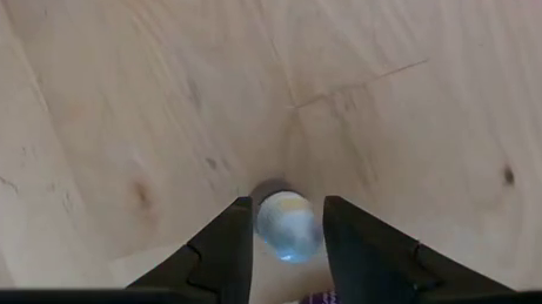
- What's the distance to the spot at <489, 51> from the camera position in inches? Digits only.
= 4.9
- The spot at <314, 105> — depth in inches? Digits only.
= 5.2
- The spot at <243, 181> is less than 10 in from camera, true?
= Yes
